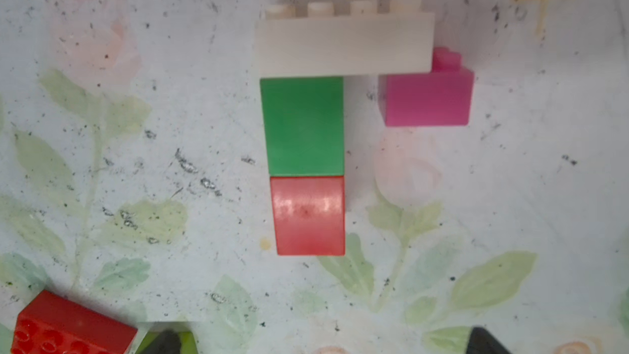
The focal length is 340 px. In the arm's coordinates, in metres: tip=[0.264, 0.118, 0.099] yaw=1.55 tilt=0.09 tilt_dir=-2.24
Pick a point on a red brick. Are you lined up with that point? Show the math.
Red brick: at (308, 214)
Where the gripper would land: (334, 217)
Gap right in the picture ≈ -0.011 m
Gap up in the picture ≈ 0.001 m
Picture right, in the arm's axes = (cos(yaw), sin(yaw)) = (cos(1.55), sin(1.55)) = (0.021, 1.000)
Picture up, in the arm's axes = (-sin(yaw), cos(yaw)) = (-1.000, 0.021)
Move = gap right · picture right + gap up · picture up = -0.011 · (0.021, 1.000) + 0.001 · (-1.000, 0.021) = (-0.001, -0.011) m
Goal = tip + move = (0.264, 0.118) + (-0.001, -0.011) = (0.263, 0.107) m
Distance to move = √((-0.001)² + (-0.011)²) = 0.011 m
Lined up (within 0.02 m)? 0.011 < 0.02, so yes
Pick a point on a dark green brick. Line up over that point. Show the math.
Dark green brick: at (301, 125)
Where the gripper would land: (334, 217)
Gap right in the picture ≈ -0.013 m
Gap up in the picture ≈ 0.040 m
Picture right, in the arm's axes = (cos(yaw), sin(yaw)) = (cos(1.55), sin(1.55)) = (0.021, 1.000)
Picture up, in the arm's axes = (-sin(yaw), cos(yaw)) = (-1.000, 0.021)
Move = gap right · picture right + gap up · picture up = -0.013 · (0.021, 1.000) + 0.040 · (-1.000, 0.021) = (-0.040, -0.012) m
Goal = tip + move = (0.264, 0.118) + (-0.040, -0.012) = (0.224, 0.106) m
Distance to move = √((-0.040)² + (-0.012)²) = 0.042 m
Already lined up (within 0.02 m)? 0.042 ≥ 0.02, so no
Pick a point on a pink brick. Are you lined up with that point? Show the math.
Pink brick: at (428, 96)
Where the gripper would land: (334, 217)
Gap right in the picture ≈ 0.035 m
Gap up in the picture ≈ 0.052 m
Picture right, in the arm's axes = (cos(yaw), sin(yaw)) = (cos(1.55), sin(1.55)) = (0.021, 1.000)
Picture up, in the arm's axes = (-sin(yaw), cos(yaw)) = (-1.000, 0.021)
Move = gap right · picture right + gap up · picture up = 0.035 · (0.021, 1.000) + 0.052 · (-1.000, 0.021) = (-0.051, 0.036) m
Goal = tip + move = (0.264, 0.118) + (-0.051, 0.036) = (0.213, 0.154) m
Distance to move = √((-0.051)² + 0.036²) = 0.062 m
Lined up (within 0.02 m)? 0.062 ≥ 0.02, so no
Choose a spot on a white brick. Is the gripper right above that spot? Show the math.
White brick: at (345, 44)
Where the gripper would land: (334, 217)
Gap right in the picture ≈ 0.003 m
Gap up in the picture ≈ 0.069 m
Picture right, in the arm's axes = (cos(yaw), sin(yaw)) = (cos(1.55), sin(1.55)) = (0.021, 1.000)
Picture up, in the arm's axes = (-sin(yaw), cos(yaw)) = (-1.000, 0.021)
Move = gap right · picture right + gap up · picture up = 0.003 · (0.021, 1.000) + 0.069 · (-1.000, 0.021) = (-0.069, 0.004) m
Goal = tip + move = (0.264, 0.118) + (-0.069, 0.004) = (0.195, 0.122) m
Distance to move = √((-0.069)² + 0.004²) = 0.069 m
Lined up (within 0.02 m)? 0.069 ≥ 0.02, so no
